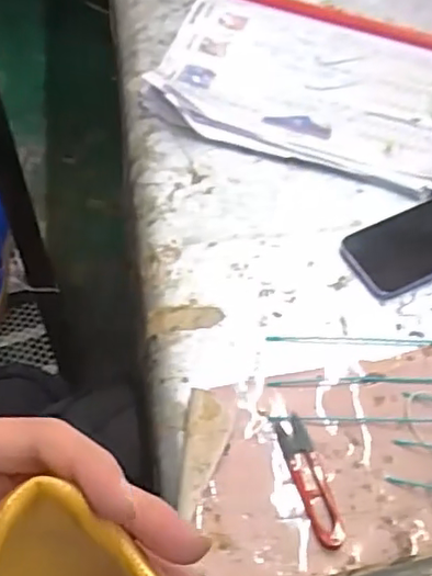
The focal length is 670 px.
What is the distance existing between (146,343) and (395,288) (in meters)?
0.22

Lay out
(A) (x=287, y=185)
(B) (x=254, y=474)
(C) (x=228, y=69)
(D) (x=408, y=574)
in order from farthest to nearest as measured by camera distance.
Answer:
(C) (x=228, y=69) > (A) (x=287, y=185) > (B) (x=254, y=474) > (D) (x=408, y=574)

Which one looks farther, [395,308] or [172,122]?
[172,122]

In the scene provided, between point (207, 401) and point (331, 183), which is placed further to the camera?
point (331, 183)

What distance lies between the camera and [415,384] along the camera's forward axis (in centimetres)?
51.6

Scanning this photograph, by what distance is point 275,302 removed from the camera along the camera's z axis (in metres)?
0.57

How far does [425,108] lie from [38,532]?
0.62 m

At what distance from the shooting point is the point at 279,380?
51.8cm

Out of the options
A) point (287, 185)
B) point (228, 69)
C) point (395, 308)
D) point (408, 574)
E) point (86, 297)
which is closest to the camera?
point (408, 574)

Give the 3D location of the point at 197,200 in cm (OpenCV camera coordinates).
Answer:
(-1.6, -7.9, 63.0)

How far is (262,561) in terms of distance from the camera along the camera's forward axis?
0.43 m

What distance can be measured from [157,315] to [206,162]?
0.581 feet

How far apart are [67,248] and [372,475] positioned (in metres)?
1.13

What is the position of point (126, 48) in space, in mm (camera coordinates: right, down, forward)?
(-101, -268, 797)

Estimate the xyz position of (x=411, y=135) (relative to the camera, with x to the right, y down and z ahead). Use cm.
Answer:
(19.6, -15.0, 68.7)

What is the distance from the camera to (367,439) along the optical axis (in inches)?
19.21

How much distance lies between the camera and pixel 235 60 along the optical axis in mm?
748

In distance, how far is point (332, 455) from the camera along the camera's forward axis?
0.48 meters

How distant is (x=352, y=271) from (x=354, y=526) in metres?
0.23

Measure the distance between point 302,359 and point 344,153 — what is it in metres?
0.24

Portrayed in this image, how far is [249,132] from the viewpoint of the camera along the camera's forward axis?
2.250 ft

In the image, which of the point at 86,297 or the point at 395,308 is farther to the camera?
the point at 86,297

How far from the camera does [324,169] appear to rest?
66.0cm
